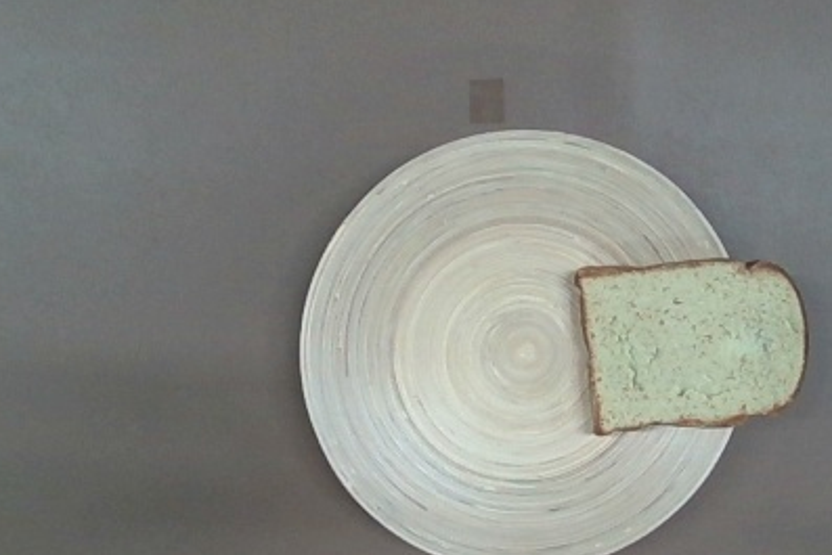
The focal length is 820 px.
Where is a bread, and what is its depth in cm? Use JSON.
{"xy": [688, 342], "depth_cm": 53.2}
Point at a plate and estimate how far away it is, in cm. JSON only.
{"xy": [470, 413], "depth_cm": 58.1}
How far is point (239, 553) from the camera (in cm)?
60.8
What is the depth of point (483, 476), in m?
0.581
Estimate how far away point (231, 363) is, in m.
0.588
